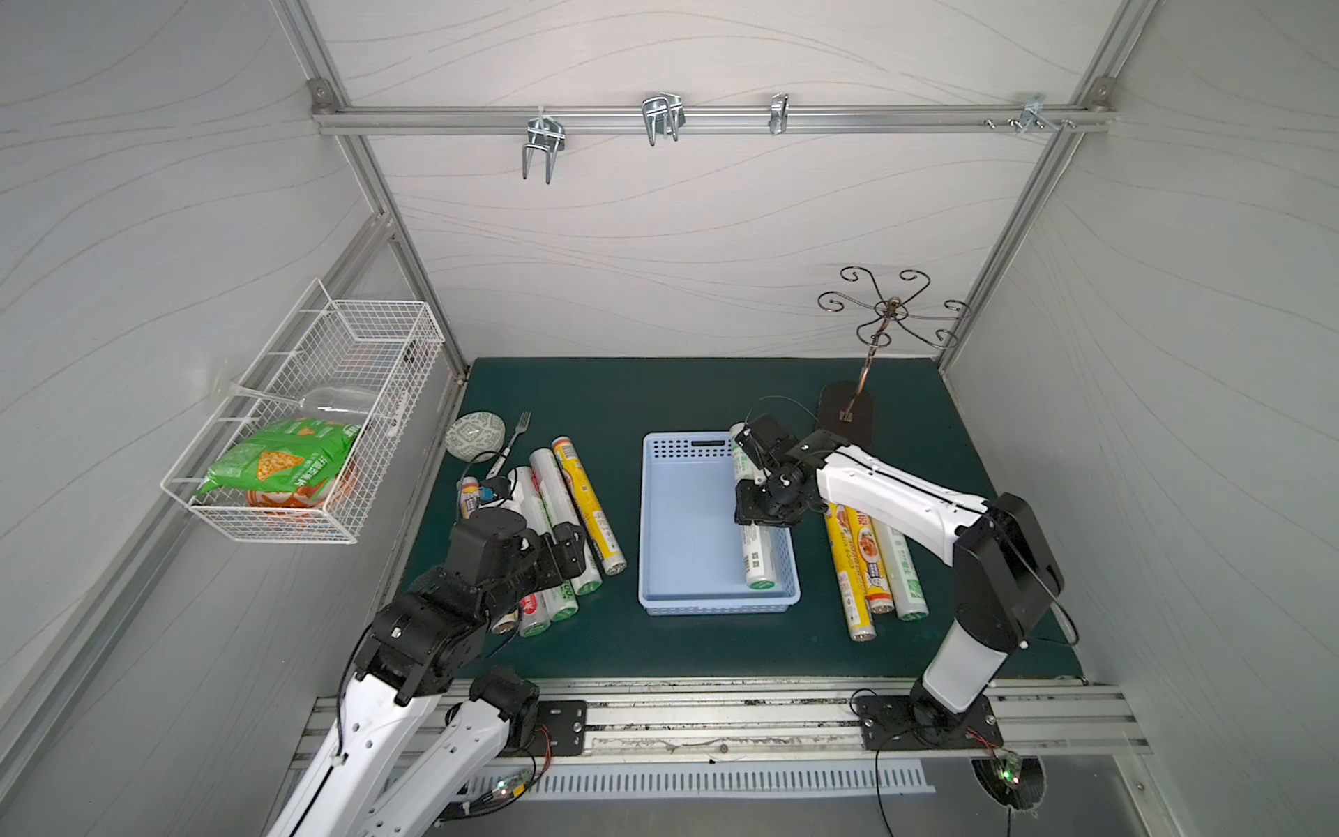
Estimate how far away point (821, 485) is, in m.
0.617
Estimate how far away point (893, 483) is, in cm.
56.1
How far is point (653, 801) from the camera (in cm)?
69.6
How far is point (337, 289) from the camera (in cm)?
78.7
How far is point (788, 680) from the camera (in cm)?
81.7
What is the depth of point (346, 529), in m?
0.585
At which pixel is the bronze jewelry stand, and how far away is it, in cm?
(845, 407), 109.6 cm
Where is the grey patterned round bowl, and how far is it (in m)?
(476, 437), 1.066 m
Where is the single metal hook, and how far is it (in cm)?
(777, 123), 79.4 cm
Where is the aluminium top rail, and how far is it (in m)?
(655, 121), 0.771 m
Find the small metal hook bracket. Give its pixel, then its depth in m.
(1033, 112), 0.784 m
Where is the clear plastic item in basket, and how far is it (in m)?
(338, 404), 0.635 m
